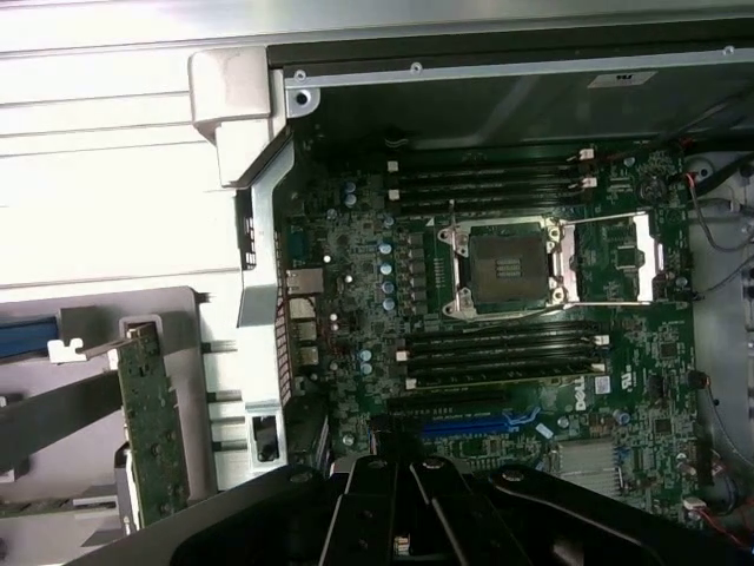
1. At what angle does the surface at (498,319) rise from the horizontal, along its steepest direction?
around 3°
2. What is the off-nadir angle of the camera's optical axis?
around 1°
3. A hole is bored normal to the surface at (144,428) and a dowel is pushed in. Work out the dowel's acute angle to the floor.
around 3°
